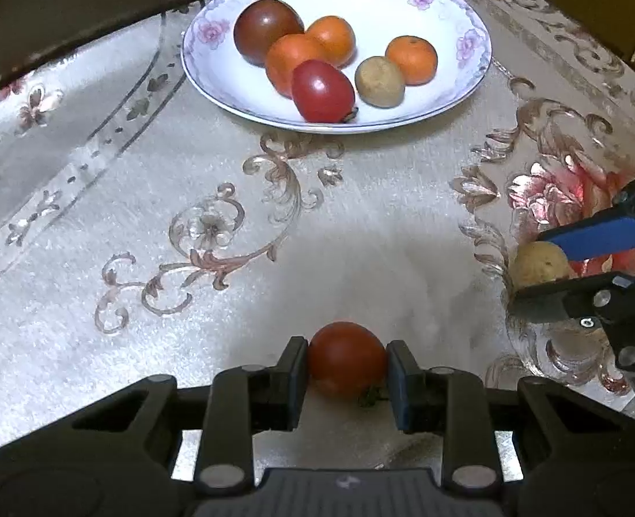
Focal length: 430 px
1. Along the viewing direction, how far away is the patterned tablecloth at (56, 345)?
0.169 m
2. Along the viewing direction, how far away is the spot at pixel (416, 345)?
0.170 m
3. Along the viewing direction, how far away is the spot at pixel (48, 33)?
0.242 m
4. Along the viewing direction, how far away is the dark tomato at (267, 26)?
0.213 m
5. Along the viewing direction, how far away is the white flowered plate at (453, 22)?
0.237 m
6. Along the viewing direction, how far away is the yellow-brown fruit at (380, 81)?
0.206 m
